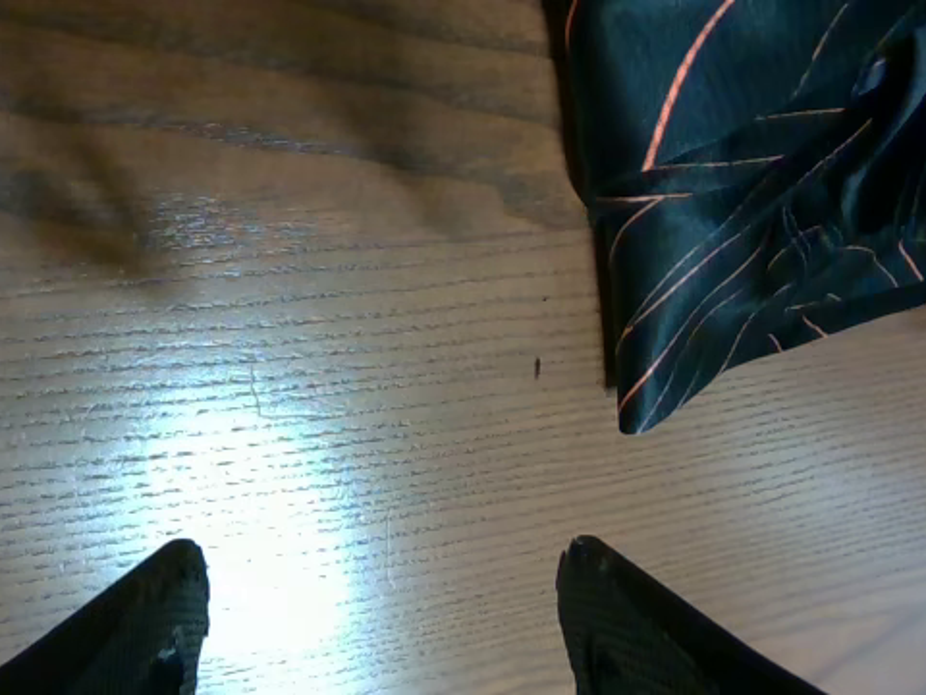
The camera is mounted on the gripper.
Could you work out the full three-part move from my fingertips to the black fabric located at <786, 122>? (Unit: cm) Travel 10.0 centimetres to the right, 5.5 centimetres up and 9.2 centimetres forward.
